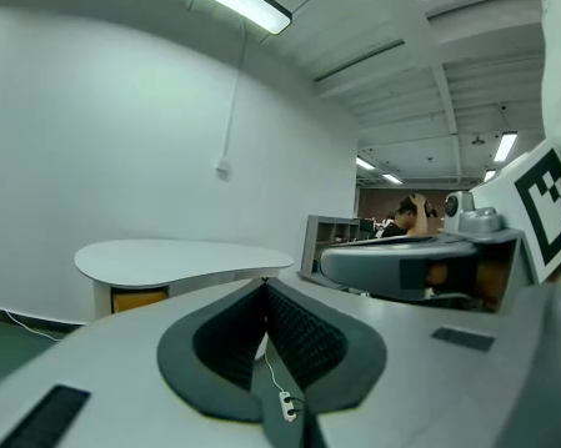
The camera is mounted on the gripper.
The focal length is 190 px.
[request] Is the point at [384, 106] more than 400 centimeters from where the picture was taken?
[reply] No.
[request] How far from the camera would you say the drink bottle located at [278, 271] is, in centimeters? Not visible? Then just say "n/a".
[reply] n/a
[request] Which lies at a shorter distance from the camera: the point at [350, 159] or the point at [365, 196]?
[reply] The point at [350, 159].
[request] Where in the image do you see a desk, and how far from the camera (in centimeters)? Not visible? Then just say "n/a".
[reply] [185, 257], 91 centimeters
